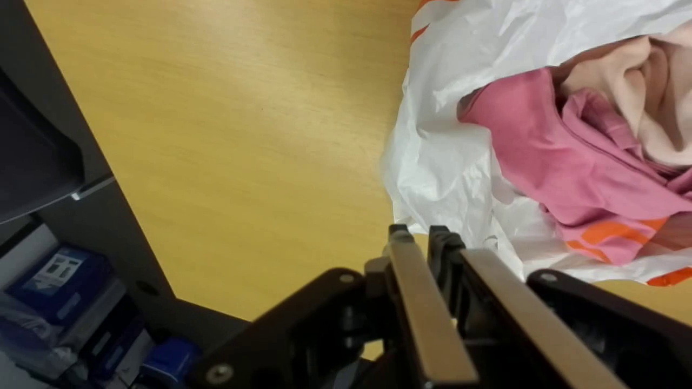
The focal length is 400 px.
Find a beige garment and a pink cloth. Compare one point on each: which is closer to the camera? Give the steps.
Beige garment: at (640, 74), depth ≈ 23.7 cm
Pink cloth: at (568, 154), depth ≈ 28.2 cm
Compare the depths: 23.7 < 28.2
Closer: beige garment
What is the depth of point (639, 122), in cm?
23.6
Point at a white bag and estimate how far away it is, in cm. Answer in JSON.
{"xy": [484, 39], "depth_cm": 25.5}
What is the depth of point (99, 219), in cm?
271.7
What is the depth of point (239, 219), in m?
0.657
